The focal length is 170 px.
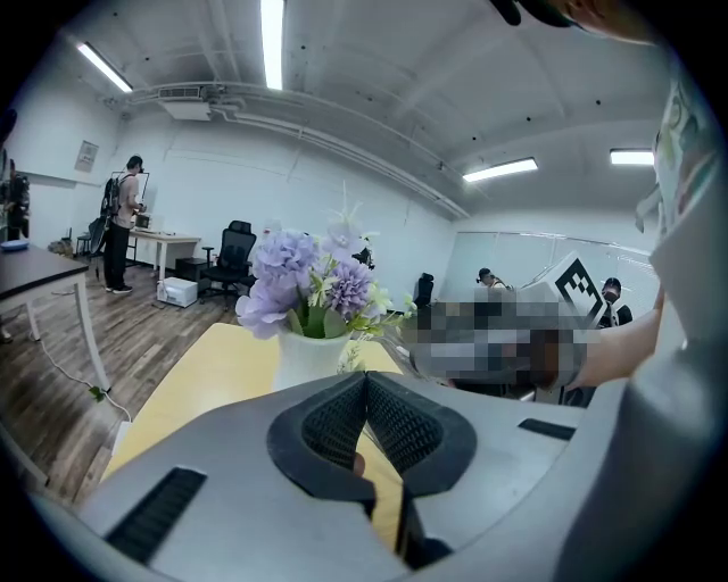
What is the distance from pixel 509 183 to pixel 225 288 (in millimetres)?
5906

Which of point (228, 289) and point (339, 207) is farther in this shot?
point (339, 207)

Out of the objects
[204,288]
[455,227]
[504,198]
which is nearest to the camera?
[204,288]

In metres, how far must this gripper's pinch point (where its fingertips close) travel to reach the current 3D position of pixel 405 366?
2.388

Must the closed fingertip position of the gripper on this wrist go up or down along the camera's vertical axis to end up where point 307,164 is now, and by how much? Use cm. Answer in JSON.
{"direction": "up", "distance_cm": 245.6}

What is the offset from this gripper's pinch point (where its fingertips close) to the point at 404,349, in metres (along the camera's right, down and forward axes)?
(0.613, 0.941, 2.508)

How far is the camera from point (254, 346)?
1.582ft

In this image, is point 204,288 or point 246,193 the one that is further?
point 246,193

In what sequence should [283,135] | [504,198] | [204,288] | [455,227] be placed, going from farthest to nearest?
[455,227], [504,198], [283,135], [204,288]

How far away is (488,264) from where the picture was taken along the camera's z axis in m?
3.379

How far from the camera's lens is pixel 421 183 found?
308.7cm

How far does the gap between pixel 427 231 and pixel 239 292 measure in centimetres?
433.2

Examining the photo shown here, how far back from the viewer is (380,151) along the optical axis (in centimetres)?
309.7

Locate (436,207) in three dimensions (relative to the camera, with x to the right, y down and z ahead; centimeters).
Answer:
(186.5, -209.9, 412.6)

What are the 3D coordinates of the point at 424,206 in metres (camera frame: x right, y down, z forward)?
(1.499, -2.038, 3.994)

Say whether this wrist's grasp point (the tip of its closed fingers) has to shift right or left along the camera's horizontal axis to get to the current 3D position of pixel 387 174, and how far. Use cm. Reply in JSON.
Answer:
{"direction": "right", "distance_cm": 42.9}

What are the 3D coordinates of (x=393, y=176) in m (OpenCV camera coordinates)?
(0.555, -2.210, 3.090)

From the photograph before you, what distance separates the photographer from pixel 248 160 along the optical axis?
243.9cm

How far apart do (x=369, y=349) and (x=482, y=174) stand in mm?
3525

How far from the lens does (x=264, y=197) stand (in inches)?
107.54

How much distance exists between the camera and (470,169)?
334.3 centimetres

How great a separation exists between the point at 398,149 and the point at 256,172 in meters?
2.969

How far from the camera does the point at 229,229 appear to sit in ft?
7.185

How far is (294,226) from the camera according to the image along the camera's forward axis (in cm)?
305.7

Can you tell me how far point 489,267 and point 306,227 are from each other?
13.002 ft

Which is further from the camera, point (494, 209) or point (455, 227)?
point (455, 227)

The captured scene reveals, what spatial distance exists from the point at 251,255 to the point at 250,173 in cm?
156.7
